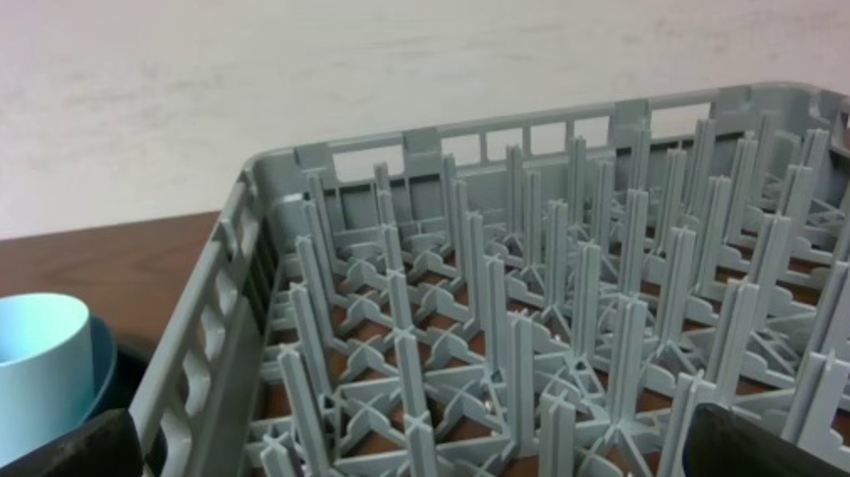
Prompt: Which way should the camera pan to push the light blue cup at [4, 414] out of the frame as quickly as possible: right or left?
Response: Right.

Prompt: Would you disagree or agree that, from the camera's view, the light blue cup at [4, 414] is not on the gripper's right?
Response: Agree.

